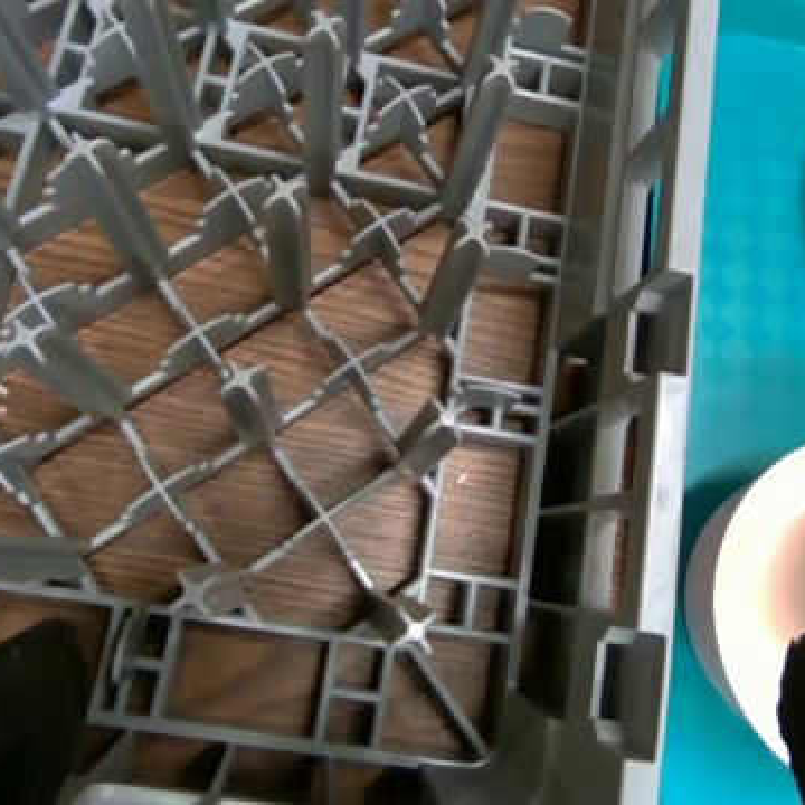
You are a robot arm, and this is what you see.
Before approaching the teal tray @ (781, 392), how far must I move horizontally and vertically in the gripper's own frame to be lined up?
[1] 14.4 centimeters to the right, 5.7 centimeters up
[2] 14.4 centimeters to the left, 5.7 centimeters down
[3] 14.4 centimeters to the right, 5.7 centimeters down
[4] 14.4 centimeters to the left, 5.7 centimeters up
[3] 14.4 centimeters to the right, 5.7 centimeters down
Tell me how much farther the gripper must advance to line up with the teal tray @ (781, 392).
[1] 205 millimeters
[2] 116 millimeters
[1] 205 millimeters
